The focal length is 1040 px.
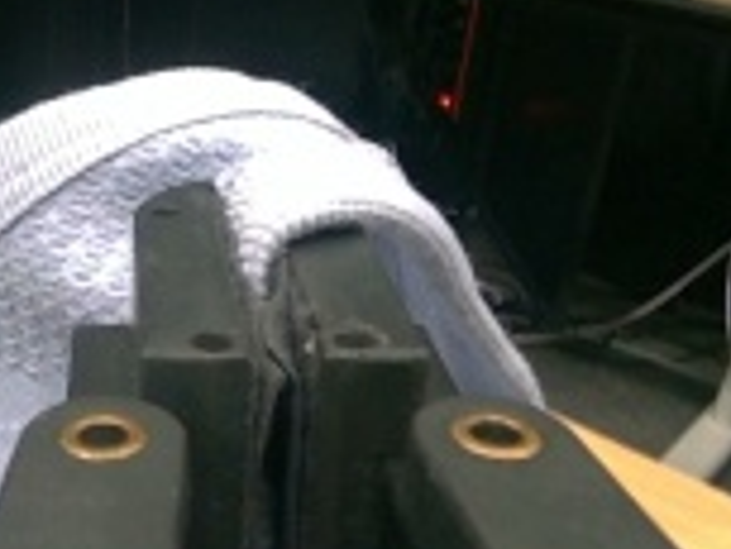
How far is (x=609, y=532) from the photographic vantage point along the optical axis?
2.64 inches

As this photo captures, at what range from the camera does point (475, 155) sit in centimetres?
208.7

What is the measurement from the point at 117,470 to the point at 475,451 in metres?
0.024

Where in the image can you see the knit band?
[260, 164]

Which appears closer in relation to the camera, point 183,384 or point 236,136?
point 183,384

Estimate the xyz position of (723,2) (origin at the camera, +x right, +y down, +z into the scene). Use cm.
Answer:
(33.5, -26.4, 107.1)

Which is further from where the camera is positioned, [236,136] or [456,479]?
[236,136]

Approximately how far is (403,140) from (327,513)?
197.0cm

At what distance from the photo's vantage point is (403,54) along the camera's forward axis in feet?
6.399

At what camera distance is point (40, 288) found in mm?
108

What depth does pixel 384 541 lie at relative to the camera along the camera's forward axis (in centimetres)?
8.4

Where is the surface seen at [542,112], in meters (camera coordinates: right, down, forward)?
(0.295, -0.285, 1.890)

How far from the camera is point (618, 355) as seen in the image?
6.497 ft

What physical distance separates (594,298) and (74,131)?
6.157 feet

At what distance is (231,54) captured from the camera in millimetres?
1614

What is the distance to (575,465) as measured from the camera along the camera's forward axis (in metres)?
0.073

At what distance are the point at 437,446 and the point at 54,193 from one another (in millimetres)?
52
